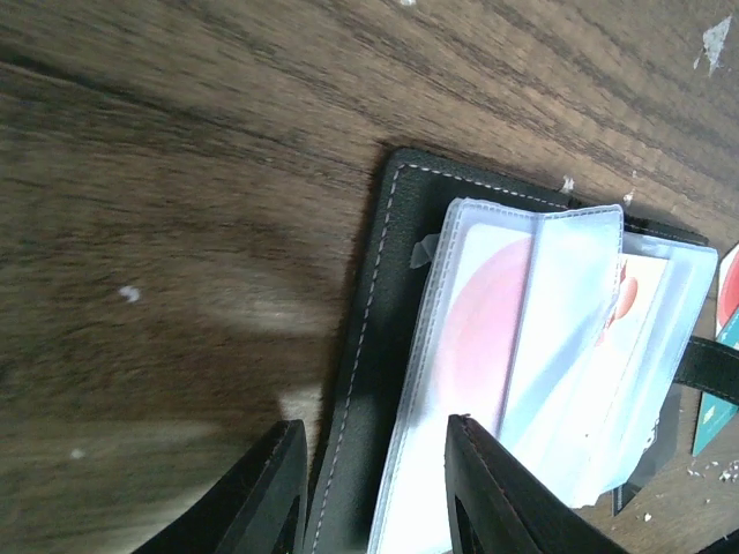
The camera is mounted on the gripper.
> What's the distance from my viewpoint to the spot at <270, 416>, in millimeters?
95 mm
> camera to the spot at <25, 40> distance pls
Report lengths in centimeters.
5.8 cm
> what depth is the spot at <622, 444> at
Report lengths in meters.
0.173 m
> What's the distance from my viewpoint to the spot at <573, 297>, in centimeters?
12.0 cm
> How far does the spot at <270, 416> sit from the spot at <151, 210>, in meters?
0.048 m
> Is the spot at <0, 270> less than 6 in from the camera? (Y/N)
Y
